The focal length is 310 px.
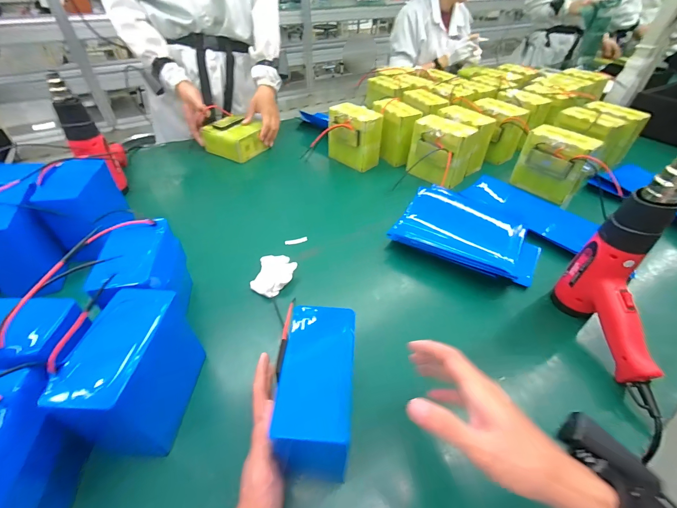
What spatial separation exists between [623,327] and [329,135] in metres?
0.770

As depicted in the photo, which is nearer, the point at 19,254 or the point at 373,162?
the point at 19,254

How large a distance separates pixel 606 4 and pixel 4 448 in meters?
2.444

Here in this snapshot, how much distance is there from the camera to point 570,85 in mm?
1101

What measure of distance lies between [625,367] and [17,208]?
0.944m

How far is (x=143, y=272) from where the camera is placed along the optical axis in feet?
1.343

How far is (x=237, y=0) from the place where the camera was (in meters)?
0.881

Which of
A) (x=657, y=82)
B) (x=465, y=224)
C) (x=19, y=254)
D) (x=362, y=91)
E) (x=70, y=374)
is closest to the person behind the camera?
(x=70, y=374)

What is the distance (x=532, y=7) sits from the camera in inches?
68.52

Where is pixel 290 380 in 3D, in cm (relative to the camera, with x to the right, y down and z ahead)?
(-4.7, 12.5, 31.1)

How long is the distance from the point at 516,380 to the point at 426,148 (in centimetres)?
56.4

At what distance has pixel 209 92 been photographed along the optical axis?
0.966 meters

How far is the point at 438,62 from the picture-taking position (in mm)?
1463

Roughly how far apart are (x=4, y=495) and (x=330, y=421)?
282 millimetres

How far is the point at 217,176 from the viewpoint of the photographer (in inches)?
32.65

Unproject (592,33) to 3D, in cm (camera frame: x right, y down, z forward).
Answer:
(123.5, -107.5, 152.4)

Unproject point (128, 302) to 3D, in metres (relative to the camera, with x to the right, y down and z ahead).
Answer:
(-0.249, 0.057, 0.370)

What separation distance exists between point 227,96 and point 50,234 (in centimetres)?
65.7

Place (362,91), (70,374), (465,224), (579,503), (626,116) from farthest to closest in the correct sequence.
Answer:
(362,91) → (626,116) → (465,224) → (70,374) → (579,503)

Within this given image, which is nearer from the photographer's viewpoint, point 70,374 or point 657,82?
point 70,374

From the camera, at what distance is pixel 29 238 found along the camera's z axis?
20.43 inches

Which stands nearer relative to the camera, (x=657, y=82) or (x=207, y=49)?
(x=207, y=49)

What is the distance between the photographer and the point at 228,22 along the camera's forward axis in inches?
35.39
